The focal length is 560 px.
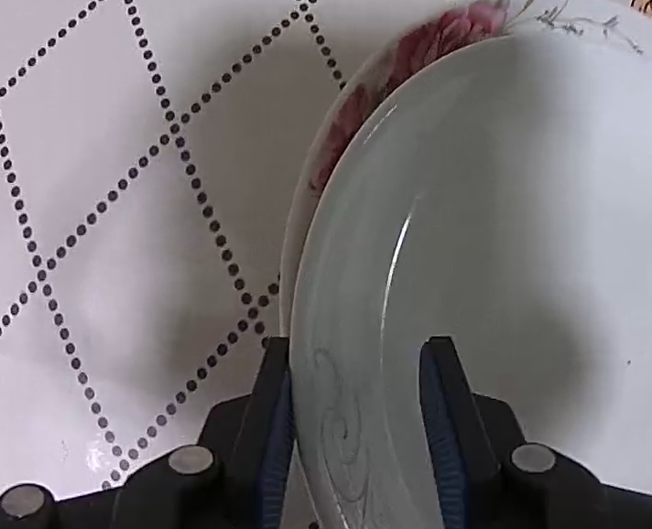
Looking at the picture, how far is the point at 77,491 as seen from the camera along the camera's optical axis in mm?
159

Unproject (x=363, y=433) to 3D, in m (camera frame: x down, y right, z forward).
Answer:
(0.042, 0.009, 0.133)

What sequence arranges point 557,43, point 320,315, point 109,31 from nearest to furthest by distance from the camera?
point 320,315 → point 557,43 → point 109,31

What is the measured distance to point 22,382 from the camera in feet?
0.524

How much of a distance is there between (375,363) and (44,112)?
13.6cm

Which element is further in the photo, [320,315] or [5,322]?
[5,322]

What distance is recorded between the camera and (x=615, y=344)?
169 mm

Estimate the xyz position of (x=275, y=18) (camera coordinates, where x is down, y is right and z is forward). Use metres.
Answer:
(-0.087, -0.019, 0.185)

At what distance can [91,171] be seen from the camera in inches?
6.71

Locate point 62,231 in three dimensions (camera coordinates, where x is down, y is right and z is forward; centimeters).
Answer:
(-0.9, -8.5, 16.7)

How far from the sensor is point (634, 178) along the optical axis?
17.1 centimetres

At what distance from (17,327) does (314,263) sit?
10.4 centimetres

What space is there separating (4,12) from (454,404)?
7.88 inches

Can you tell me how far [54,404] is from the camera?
0.161m

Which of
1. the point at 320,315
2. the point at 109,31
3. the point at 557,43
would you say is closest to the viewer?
the point at 320,315

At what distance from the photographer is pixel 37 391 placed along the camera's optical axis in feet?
0.526

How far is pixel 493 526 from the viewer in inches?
2.91

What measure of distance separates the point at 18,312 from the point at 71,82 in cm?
7.9

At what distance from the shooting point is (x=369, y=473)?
131 millimetres

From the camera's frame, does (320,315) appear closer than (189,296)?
Yes

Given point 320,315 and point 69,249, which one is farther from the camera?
point 69,249

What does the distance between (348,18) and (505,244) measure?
99mm

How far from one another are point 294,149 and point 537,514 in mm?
138
